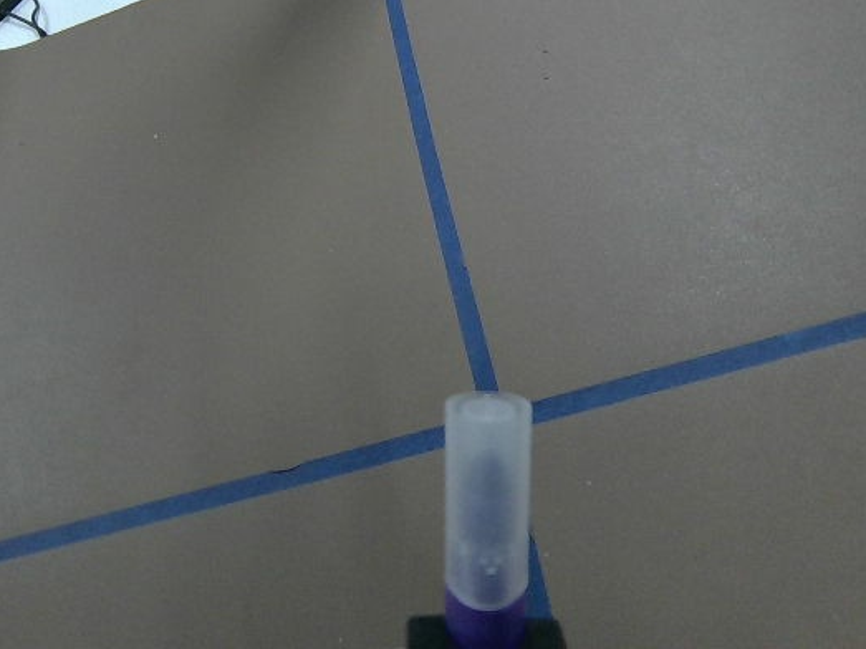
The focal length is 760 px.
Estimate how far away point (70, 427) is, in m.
0.39
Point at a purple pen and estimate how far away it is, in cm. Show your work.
Pixel: (487, 424)
Edges: (446, 520), (529, 520)
Span in the image = 529 - 446 = 83 px
Real span ≈ 1.5 cm
Depth = focal length * real span / span in the image = 760 * 1.5 / 83 = 13.7 cm
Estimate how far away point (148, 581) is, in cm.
32.9
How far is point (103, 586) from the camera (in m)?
0.33
